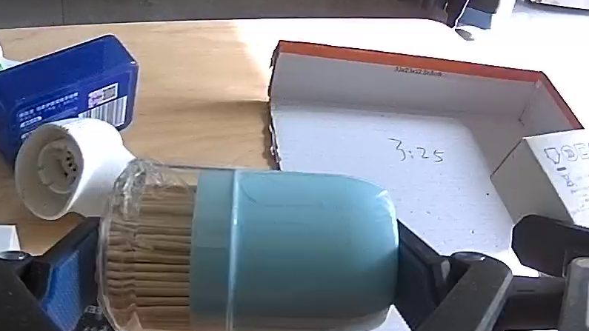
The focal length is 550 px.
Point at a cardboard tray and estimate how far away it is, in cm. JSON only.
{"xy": [401, 107], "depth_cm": 41.7}
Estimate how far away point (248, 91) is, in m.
0.417
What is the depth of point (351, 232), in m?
0.115
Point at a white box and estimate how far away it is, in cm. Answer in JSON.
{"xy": [571, 178], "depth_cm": 16.2}
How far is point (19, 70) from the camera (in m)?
0.299
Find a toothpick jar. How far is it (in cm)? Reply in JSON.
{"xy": [256, 252], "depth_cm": 11.1}
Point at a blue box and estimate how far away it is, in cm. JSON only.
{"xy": [64, 100], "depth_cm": 30.8}
